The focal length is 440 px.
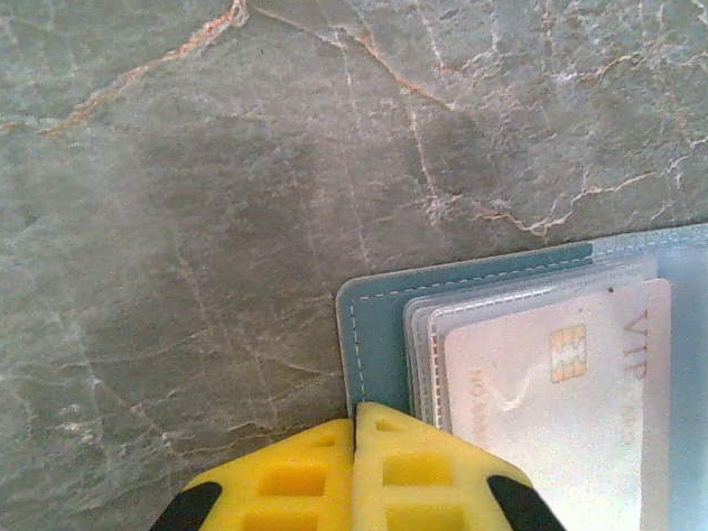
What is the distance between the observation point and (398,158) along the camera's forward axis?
0.088 meters

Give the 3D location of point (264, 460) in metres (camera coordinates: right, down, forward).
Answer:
(-0.014, 0.031, 0.071)

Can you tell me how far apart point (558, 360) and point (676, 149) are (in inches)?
2.34

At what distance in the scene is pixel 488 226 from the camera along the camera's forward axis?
9.5 centimetres

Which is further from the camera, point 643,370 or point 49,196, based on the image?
point 643,370

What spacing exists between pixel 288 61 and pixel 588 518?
119mm

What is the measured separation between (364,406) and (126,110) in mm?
70

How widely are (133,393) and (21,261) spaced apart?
1.19 inches

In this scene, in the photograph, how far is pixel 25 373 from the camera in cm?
7.7

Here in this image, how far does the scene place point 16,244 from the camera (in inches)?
2.88

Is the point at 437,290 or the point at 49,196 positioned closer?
the point at 49,196

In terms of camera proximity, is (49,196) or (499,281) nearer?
(49,196)

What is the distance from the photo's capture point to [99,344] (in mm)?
79

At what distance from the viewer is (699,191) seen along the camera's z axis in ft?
0.356

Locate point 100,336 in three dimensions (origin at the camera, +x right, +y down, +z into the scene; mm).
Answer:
(-46, 13, 79)

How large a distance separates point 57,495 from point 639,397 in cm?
12.4

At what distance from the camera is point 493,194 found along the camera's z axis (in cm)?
9.4

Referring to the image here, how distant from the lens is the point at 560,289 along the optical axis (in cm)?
9.1

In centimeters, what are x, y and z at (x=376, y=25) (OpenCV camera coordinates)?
(0.4, -4.5, 8.2)

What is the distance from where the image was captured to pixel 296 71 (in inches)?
3.15

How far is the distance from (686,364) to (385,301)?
7.8 centimetres
